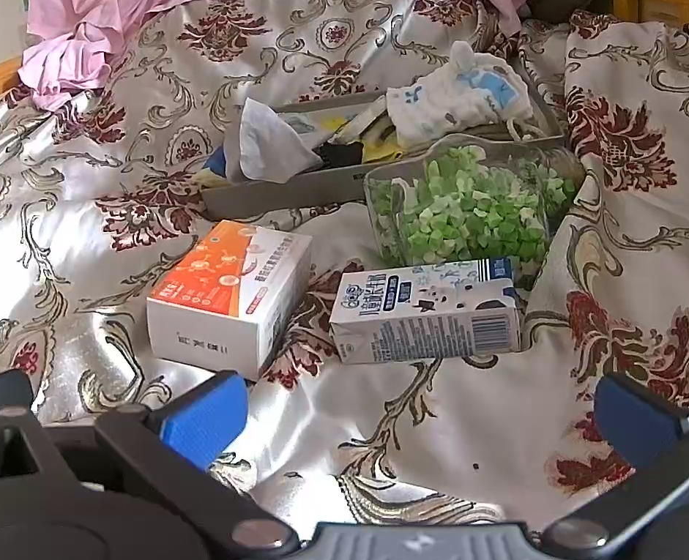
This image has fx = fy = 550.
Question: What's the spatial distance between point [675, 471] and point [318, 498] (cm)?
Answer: 20.5 centimetres

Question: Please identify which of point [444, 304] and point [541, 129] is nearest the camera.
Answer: point [444, 304]

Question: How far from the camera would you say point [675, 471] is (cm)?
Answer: 6.3 centimetres

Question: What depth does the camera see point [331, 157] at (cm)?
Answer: 51.4 centimetres

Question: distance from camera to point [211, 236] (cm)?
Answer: 40.6 centimetres

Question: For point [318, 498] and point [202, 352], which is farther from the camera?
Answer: point [202, 352]

